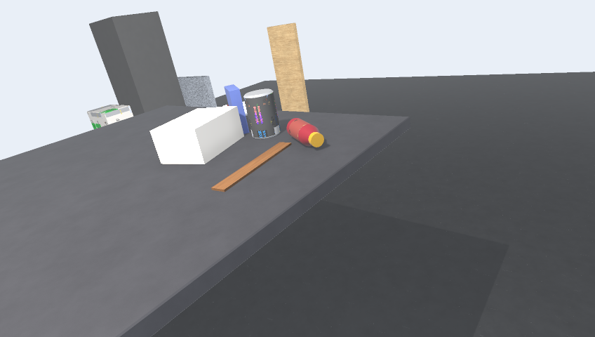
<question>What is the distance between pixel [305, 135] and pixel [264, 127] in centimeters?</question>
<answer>15.2 centimeters</answer>
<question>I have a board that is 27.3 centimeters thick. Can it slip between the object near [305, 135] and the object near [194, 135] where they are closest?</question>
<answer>No</answer>
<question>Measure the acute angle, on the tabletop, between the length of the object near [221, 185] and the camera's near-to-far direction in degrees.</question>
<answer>35 degrees</answer>
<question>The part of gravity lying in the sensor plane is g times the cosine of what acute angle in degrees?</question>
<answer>23 degrees</answer>
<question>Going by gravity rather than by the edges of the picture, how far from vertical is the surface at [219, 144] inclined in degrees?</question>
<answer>0 degrees</answer>
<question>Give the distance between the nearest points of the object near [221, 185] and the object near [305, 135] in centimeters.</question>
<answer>1.3 centimeters</answer>
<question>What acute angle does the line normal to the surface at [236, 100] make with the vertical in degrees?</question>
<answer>89 degrees</answer>
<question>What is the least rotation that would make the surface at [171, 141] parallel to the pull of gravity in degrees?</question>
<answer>0 degrees</answer>
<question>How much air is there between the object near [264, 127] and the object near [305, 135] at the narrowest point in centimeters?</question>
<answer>5.0 centimeters</answer>
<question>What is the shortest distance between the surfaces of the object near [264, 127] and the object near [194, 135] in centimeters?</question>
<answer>2.6 centimeters</answer>
